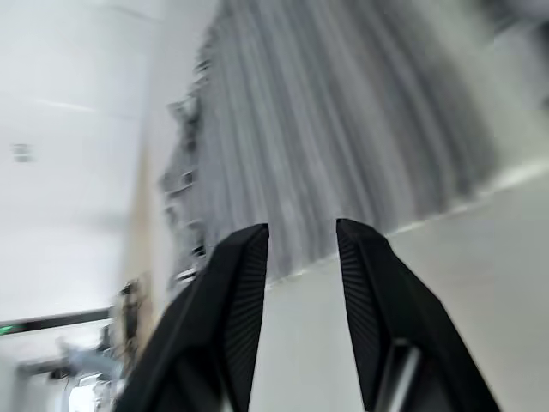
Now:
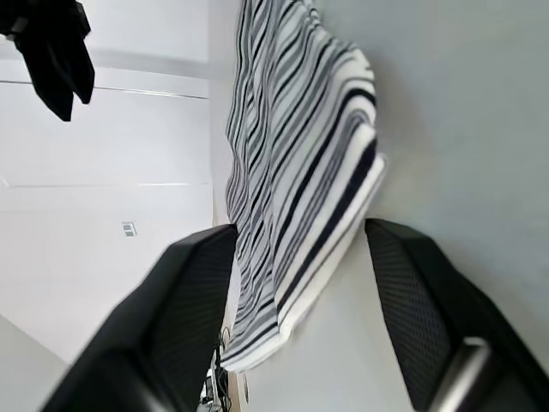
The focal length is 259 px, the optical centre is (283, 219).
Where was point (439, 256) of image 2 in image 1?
on the gripper
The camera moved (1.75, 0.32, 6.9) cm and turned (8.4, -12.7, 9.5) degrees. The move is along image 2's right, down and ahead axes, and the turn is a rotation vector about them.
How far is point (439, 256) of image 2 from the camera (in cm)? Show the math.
Same point in image 1: it moves with the camera, so can't triangulate
Estimated depth ≈ 6.7 cm
